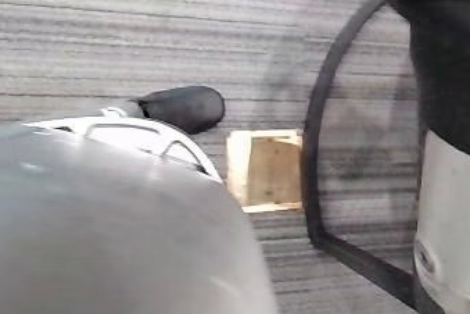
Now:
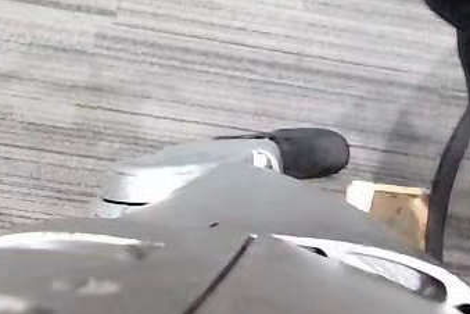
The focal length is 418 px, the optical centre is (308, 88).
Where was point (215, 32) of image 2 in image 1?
[68, 0]
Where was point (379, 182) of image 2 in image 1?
[255, 129]
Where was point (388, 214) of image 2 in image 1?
[266, 157]
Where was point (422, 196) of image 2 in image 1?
[295, 136]
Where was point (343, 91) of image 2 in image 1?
[212, 48]
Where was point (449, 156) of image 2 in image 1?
[317, 95]
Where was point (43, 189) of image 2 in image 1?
out of view
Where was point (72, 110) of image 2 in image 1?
out of view
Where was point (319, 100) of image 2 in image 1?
[189, 59]
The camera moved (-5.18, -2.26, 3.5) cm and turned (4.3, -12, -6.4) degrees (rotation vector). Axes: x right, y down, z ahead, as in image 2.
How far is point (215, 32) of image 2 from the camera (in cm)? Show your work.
Match in image 1: (68, 0)
Lens distortion: small
Corrected for the turn = (68, 0) rotated by (-4.3, 12, 6.4) degrees = (184, 20)
Parallax in x = 184 - 215 = -31 px
Pixels from centre = 184 - 308 = -124 px
Depth = (focal length * move right - pixels from centre * move ahead) / parallax = (418 * (-5.18) - (-124) * 3.5) / (-31) = (-2165.24 - (-434)) / (-31) = -1731.24 / (-31) = 55.8 cm
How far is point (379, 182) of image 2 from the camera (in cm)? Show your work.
Match in image 1: (255, 129)
Lens distortion: small
Corrected for the turn = (255, 129) rotated by (-4.3, 12, 6.4) degrees = (337, 159)
Parallax in x = 337 - 379 = -42 px
Pixels from centre = 337 - 308 = 29 px
Depth = (focal length * move right - pixels from centre * move ahead) / parallax = (418 * (-5.18) - 29 * 3.5) / (-42) = (-2165.24 - 101.5) / (-42) = -2266.74 / (-42) = 54.0 cm
